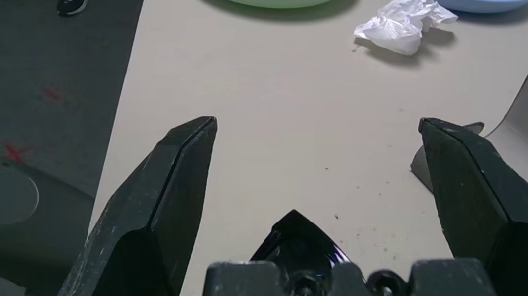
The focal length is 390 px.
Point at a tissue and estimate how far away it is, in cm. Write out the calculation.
Location: (396, 30)
Opposite edges: (388, 3), (419, 43)
Span in pixels = sqrt((419 - 388)^2 + (43 - 3)^2) = 51 px
Physical span: about 4.4 cm
Depth = focal length * physical span / span in pixels = 390 * 4.4 / 51 = 33.6 cm
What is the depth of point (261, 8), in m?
0.371
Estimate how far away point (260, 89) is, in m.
0.279
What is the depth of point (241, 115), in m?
0.256
